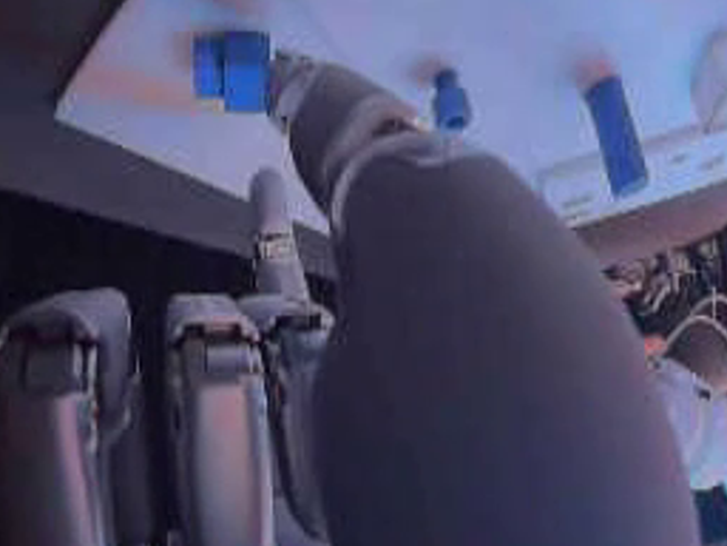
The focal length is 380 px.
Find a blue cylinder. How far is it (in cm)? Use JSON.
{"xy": [606, 100], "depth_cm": 13.0}
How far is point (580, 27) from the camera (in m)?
0.104
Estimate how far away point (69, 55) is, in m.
0.103
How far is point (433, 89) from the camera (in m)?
0.132
